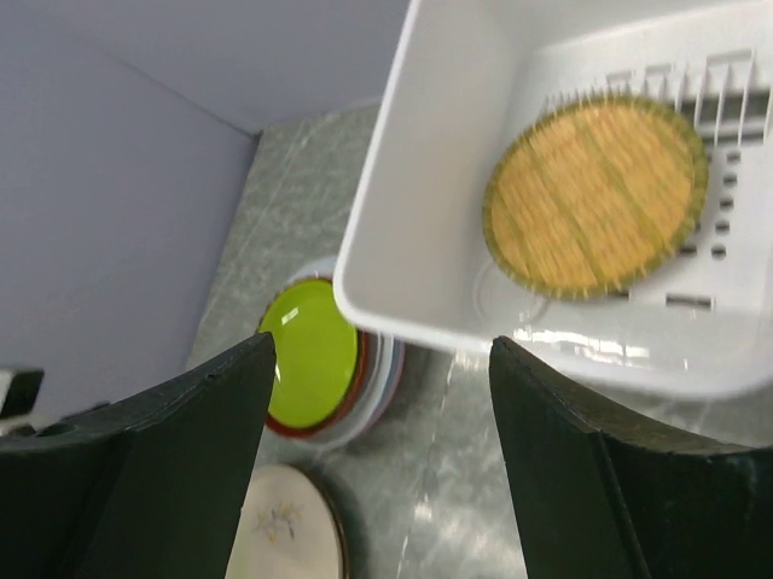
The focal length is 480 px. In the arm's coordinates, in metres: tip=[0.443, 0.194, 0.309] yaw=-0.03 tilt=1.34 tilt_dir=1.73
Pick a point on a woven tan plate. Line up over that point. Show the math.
Woven tan plate: at (597, 192)
Where the gripper would land: (625, 425)
Gap right in the image ≈ 0.016 m, ignoring height (the point only appears left of the landing spot because of the viewpoint)
Gap up in the image ≈ 0.184 m
Image right, in the arm's axes = (cos(yaw), sin(yaw)) = (cos(-0.03), sin(-0.03)) = (1.000, -0.030)
Image up, in the arm's axes = (-sin(yaw), cos(yaw)) = (0.030, 1.000)
Move = gap right × image right + gap up × image up = 0.016 × (1.000, -0.030) + 0.184 × (0.030, 1.000) = (0.022, 0.184) m
Goal = tip + move = (0.443, 0.194) + (0.022, 0.184) = (0.465, 0.378) m
Length of the move = √(0.022² + 0.184²) = 0.185 m
Lined up to begin with (within 0.02 m)? 0.185 ≥ 0.02, so no
